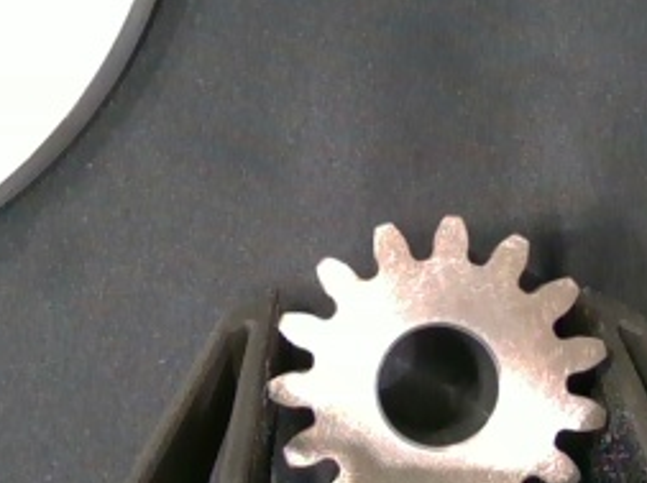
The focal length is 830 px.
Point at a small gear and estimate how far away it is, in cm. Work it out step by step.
Location: (433, 440)
Edge pixels: (269, 384), (566, 384)
Span in pixels = 566 - 269 = 297 px
Real span: about 3.8 cm
Depth = focal length * real span / span in pixels = 830 * 3.8 / 297 = 10.6 cm
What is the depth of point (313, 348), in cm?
10.7
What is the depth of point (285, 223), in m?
0.129
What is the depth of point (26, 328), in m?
0.131
